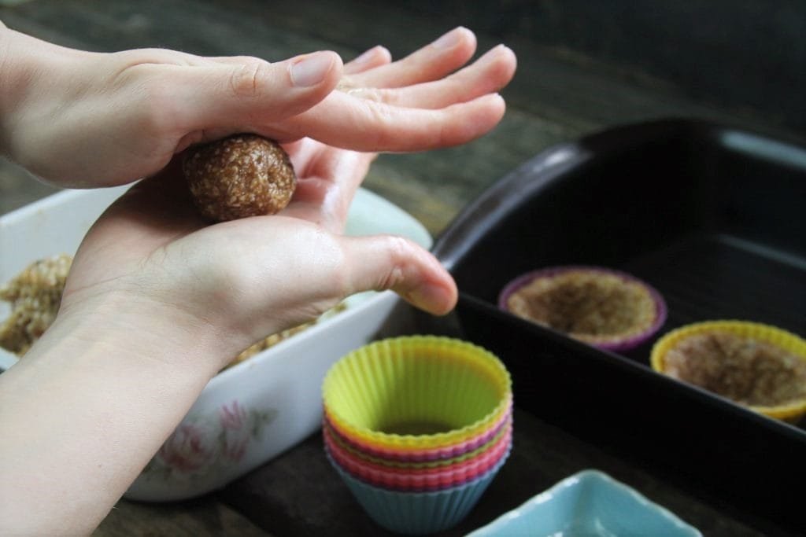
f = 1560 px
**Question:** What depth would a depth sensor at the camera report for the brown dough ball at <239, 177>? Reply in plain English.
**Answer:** As far as I can tell, the brown dough ball at <239, 177> is 500 millimeters from the camera.

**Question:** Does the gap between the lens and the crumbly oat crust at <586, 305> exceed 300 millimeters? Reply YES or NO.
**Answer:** YES.

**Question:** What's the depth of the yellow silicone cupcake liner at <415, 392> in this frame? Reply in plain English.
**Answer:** From the viewpoint of this photo, the yellow silicone cupcake liner at <415, 392> is 570 millimeters away.

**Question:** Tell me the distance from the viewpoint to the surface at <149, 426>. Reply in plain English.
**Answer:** From where the picture was taken, the surface at <149, 426> is about 463 millimeters away.

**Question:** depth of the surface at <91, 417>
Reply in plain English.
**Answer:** The depth of the surface at <91, 417> is 451 millimeters.

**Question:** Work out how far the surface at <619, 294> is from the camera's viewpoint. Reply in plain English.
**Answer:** The camera sees the surface at <619, 294> at a depth of 670 millimeters.

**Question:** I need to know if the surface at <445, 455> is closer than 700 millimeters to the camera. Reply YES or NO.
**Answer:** YES.

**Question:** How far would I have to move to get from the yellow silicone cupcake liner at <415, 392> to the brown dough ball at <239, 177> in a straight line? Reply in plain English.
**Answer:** A string stretched from the yellow silicone cupcake liner at <415, 392> to the brown dough ball at <239, 177> would measure 117 millimeters.

